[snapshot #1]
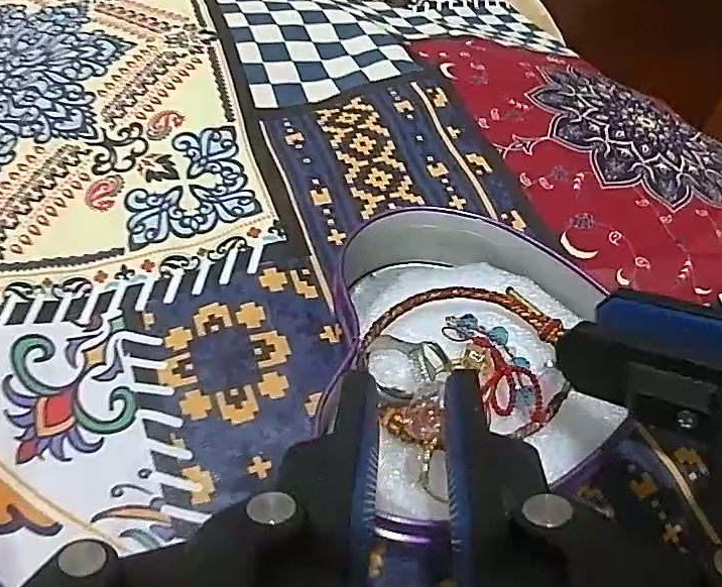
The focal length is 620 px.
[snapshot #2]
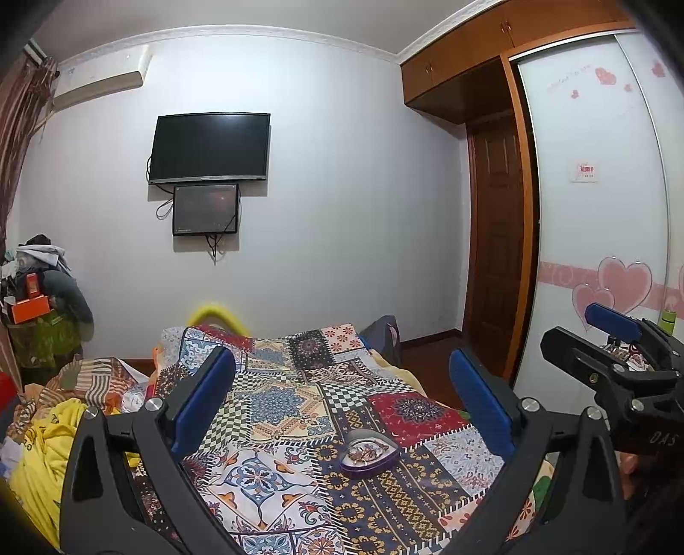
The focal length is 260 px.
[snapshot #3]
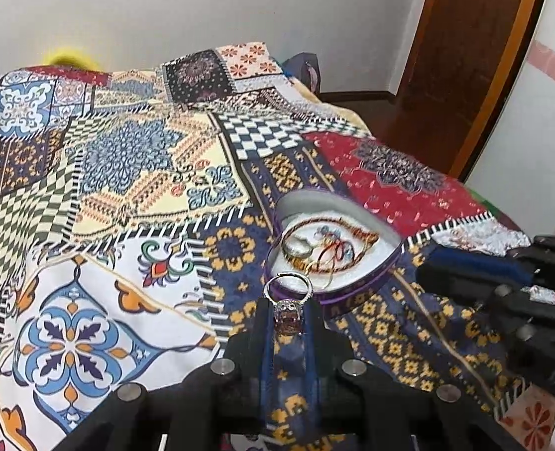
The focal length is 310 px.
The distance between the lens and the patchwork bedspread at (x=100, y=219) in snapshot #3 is 9.7 inches.
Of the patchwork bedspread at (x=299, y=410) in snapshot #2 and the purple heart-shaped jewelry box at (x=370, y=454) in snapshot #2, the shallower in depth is the purple heart-shaped jewelry box.
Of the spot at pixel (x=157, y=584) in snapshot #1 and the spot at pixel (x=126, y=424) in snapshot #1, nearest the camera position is the spot at pixel (x=157, y=584) in snapshot #1.
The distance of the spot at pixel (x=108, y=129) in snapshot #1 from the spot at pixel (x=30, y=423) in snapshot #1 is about 5.0 inches.
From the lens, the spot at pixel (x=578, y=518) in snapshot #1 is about 3.0 inches away.
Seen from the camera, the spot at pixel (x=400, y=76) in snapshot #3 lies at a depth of 75.6 inches.
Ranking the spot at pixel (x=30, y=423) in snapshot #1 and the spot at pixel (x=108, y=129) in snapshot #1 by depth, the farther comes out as the spot at pixel (x=108, y=129) in snapshot #1.
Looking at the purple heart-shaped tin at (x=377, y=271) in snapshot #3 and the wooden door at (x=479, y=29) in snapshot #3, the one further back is the wooden door.
